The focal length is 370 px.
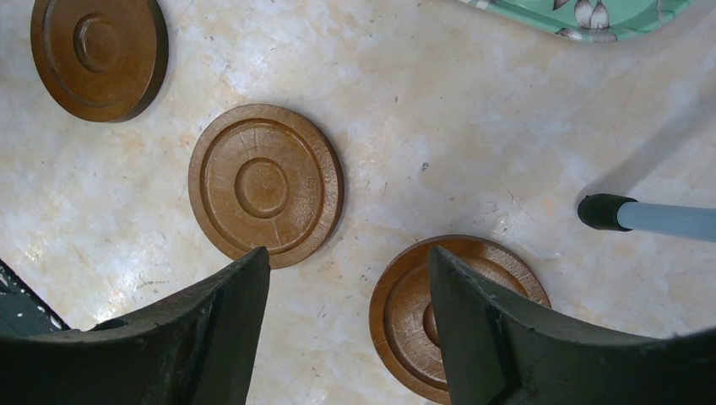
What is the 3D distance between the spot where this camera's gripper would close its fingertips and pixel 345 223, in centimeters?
9.2

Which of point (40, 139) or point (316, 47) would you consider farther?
point (40, 139)

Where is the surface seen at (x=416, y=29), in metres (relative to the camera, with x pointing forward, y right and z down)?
(0.212, 0.034, -0.103)

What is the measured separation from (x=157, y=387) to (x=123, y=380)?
1.0 cm

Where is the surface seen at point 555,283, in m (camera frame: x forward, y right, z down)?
(0.215, 0.117, 0.047)

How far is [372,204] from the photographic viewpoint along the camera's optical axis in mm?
235

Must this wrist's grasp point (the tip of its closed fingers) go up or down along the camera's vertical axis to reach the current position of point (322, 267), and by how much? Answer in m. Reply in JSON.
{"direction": "down", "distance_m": 0.022}

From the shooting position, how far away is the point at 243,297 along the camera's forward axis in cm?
11.1

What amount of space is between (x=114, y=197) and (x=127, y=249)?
0.042 meters

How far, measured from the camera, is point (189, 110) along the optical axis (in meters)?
0.256

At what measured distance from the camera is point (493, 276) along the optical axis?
0.214 metres

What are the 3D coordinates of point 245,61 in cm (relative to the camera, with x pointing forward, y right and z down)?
(24.0, -7.5, -9.5)

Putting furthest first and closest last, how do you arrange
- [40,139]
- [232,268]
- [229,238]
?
[40,139] > [229,238] > [232,268]

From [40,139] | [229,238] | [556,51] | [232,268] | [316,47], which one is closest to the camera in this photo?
[232,268]

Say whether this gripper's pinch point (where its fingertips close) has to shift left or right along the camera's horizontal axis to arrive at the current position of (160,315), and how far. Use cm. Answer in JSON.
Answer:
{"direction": "left", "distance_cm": 3.9}

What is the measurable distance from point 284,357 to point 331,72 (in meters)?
0.203

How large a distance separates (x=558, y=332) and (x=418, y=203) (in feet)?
0.529

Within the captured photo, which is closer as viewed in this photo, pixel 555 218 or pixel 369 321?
pixel 555 218

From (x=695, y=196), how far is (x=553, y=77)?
98 mm

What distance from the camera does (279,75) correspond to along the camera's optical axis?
9.30 inches

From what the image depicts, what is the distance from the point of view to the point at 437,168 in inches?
8.72

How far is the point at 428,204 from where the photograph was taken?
22.6cm

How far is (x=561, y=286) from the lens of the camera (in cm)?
21.5

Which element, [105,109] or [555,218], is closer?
[555,218]

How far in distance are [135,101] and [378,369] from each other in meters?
0.252

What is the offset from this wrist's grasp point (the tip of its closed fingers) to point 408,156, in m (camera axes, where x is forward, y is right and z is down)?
(0.076, 0.035, -0.050)

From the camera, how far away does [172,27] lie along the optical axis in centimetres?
24.9
